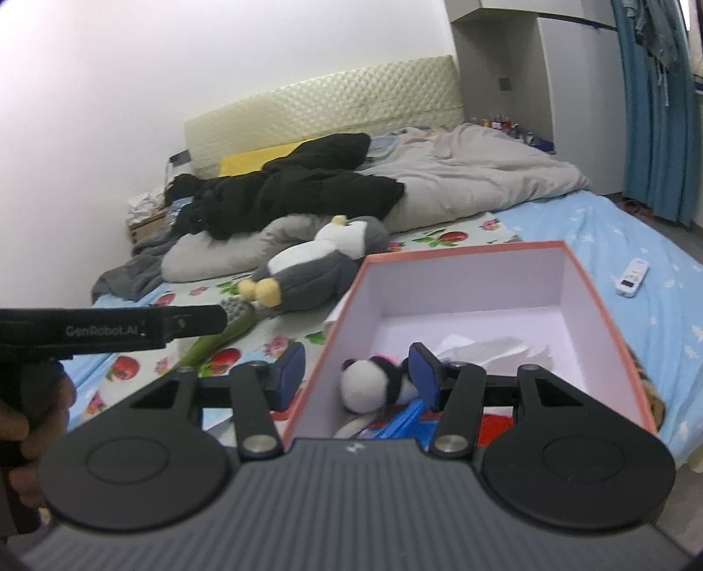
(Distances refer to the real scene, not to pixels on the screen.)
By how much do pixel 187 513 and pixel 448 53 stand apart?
2.354m

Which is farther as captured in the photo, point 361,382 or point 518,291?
point 518,291

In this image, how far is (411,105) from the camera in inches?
72.03

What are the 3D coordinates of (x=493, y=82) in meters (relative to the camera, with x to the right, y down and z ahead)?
(0.925, -1.285, 1.786)

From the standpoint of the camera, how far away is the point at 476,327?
47.1cm

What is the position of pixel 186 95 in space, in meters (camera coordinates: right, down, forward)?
(-1.154, -1.206, 1.759)

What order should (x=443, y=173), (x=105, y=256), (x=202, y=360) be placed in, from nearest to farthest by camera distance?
1. (x=202, y=360)
2. (x=443, y=173)
3. (x=105, y=256)

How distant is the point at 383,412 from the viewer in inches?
13.69

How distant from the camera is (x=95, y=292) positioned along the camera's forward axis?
37.65 inches

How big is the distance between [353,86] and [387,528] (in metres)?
2.110

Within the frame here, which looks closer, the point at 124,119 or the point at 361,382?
the point at 361,382

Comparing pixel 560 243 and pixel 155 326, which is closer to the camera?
pixel 155 326

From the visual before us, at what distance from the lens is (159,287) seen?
0.874 meters

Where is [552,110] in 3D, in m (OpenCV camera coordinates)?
(1.146, -0.950, 1.475)

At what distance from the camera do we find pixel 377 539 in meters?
0.037

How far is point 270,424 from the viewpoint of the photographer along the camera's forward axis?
0.228ft

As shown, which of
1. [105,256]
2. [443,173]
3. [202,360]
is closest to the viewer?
[202,360]

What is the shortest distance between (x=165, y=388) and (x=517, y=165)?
1.074 meters

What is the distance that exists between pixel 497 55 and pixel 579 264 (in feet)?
6.828

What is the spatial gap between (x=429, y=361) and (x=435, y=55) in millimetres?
2247

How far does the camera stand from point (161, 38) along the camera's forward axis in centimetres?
151.6

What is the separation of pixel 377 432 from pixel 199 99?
2262 mm

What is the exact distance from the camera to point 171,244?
1.060 metres
